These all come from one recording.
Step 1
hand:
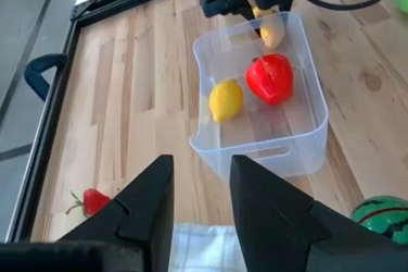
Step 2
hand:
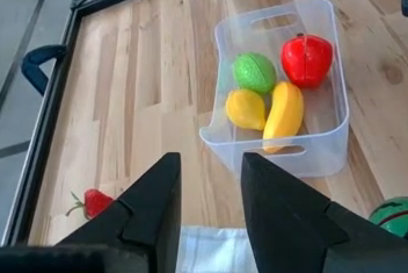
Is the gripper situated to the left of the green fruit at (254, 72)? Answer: yes
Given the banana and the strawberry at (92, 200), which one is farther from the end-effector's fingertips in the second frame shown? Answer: the strawberry
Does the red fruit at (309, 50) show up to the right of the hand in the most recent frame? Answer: yes
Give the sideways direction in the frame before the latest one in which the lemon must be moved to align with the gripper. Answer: left
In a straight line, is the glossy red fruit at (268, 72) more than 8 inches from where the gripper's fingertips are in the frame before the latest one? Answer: yes
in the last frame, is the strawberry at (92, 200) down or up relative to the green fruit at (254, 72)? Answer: down
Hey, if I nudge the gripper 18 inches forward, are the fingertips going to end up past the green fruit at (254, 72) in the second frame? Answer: yes
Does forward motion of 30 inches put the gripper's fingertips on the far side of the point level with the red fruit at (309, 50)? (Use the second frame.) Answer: yes
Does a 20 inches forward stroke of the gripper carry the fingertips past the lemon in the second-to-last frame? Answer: yes
